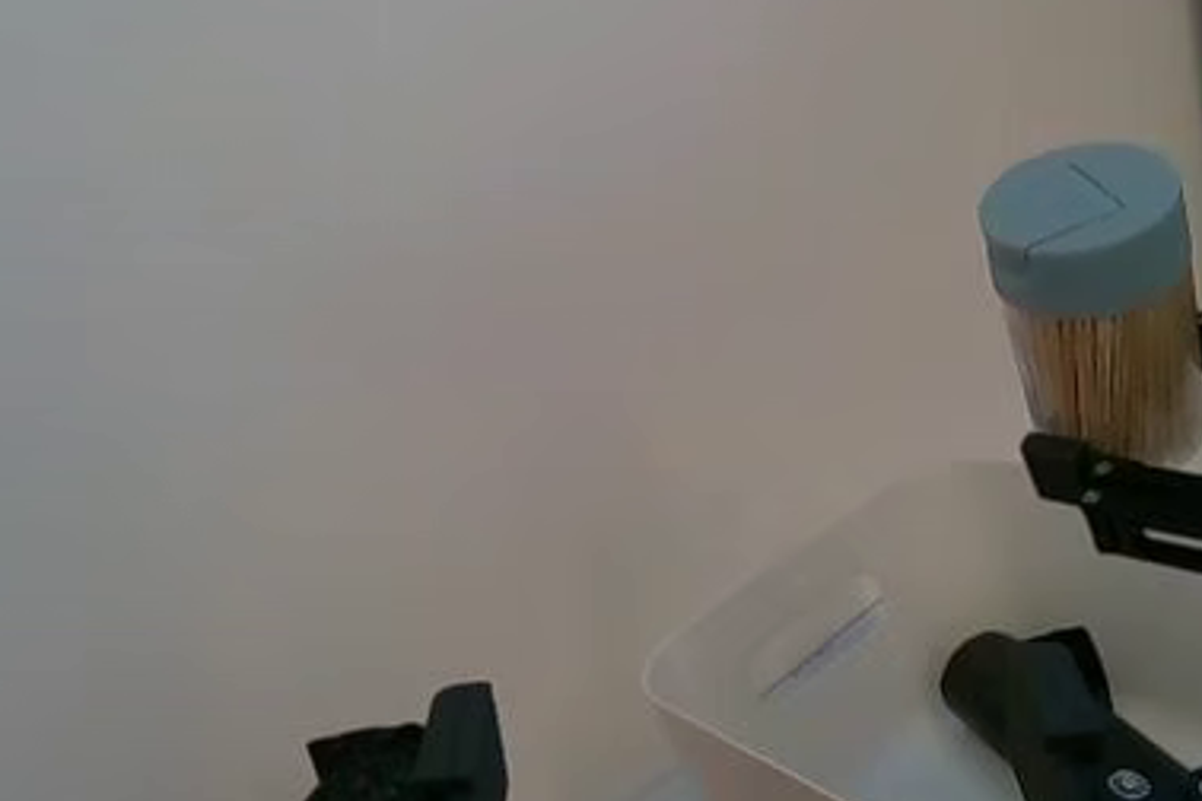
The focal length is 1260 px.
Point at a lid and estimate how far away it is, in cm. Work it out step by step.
Position in the image: (1089, 233)
Opposite edges: (989, 252), (1183, 213)
Size in pixels = √((1183 - 989)² + (252 - 213)²) = 198 px
Physical size ≈ 4.7 cm
Distance = focal length · physical size / size in pixels = 1260 · 4.7 / 198 = 29.9 cm
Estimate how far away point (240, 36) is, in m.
0.434
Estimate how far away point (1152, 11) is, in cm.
80.2
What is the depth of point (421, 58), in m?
0.478
